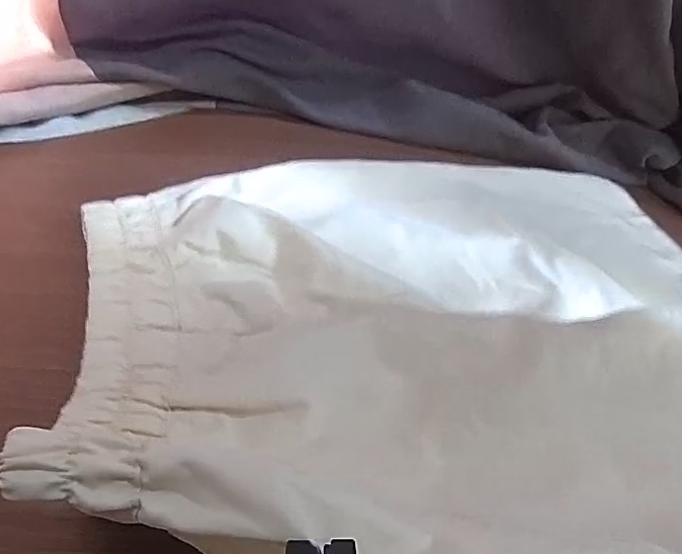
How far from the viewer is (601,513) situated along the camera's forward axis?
6.70 inches

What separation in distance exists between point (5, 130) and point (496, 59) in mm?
368

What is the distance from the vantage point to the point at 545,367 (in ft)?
0.703

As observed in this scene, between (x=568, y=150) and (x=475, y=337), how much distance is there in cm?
29.7

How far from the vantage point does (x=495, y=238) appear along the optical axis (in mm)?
336

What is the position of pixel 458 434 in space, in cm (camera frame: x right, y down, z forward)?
(3.8, 4.9, 18.7)

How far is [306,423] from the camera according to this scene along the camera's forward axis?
180 millimetres

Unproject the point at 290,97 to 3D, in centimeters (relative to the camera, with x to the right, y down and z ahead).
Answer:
(-3.6, -13.4, 43.6)

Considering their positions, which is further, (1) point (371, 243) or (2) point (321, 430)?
(1) point (371, 243)

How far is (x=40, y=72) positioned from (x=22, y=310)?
239mm

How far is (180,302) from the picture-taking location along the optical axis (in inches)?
8.82

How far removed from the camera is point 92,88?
40.1 centimetres

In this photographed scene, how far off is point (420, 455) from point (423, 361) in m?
0.040

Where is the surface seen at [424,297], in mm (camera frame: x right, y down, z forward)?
(38, 9, 279)

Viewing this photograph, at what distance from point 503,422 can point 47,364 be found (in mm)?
175

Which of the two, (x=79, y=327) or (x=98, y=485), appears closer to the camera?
(x=98, y=485)

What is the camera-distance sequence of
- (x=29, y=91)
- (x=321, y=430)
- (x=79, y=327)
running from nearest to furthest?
1. (x=321, y=430)
2. (x=79, y=327)
3. (x=29, y=91)

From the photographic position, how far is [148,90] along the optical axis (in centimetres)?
41.9

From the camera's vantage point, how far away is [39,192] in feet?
1.067

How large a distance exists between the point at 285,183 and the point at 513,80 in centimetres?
25.5

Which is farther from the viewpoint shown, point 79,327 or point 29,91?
point 29,91

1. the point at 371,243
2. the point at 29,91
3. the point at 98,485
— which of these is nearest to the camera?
the point at 98,485

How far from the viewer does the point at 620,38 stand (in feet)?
1.348
